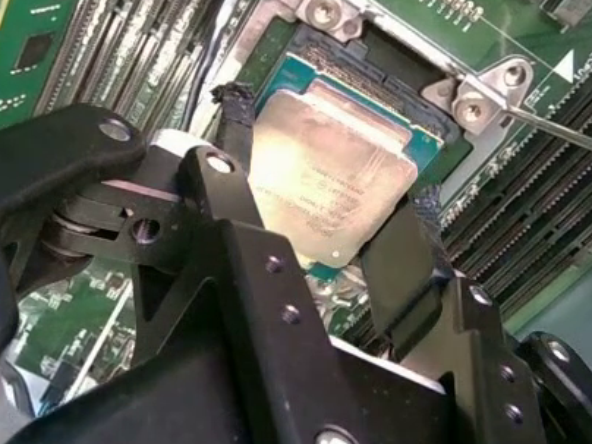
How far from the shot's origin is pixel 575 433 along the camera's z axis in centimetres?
10.3

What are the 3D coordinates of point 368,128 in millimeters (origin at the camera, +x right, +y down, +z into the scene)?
(18, -23, 142)

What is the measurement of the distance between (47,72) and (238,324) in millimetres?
111

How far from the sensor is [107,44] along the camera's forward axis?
0.493ft

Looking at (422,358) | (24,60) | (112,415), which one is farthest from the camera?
(24,60)

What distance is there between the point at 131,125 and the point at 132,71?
2.12 inches

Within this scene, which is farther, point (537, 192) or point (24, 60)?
point (537, 192)

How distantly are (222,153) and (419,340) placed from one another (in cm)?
5.6

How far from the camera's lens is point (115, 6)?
0.476 ft

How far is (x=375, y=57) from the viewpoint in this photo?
0.15m

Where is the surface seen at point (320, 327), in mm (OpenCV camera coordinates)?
(3, 14, 79)

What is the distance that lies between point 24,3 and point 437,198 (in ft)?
0.36

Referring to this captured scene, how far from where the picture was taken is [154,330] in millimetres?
99

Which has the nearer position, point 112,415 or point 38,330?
point 112,415

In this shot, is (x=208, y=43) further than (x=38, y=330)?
No

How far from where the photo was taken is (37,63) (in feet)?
0.47

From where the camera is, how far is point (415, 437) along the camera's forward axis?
8.0 cm

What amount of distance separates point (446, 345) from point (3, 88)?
11.7 cm

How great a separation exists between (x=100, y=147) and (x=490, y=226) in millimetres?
120

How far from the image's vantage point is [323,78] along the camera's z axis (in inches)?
5.43

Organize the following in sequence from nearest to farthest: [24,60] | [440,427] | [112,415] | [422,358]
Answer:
[112,415], [440,427], [422,358], [24,60]

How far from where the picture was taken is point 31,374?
0.22m

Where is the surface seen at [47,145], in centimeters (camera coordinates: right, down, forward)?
(-3.9, -1.2, 9.0)
